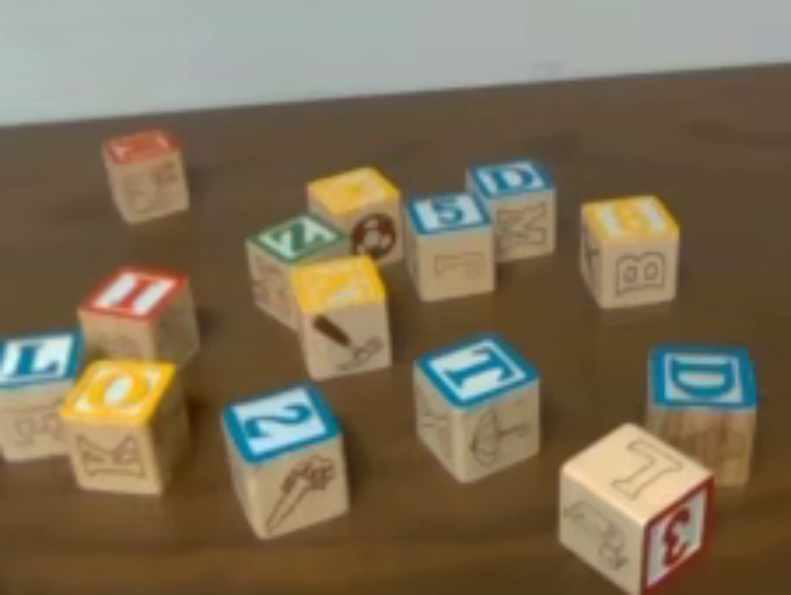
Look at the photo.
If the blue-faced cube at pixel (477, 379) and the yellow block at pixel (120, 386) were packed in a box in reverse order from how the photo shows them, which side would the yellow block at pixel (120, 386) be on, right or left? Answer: Right
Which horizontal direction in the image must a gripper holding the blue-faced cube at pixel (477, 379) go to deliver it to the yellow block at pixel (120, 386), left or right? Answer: Left
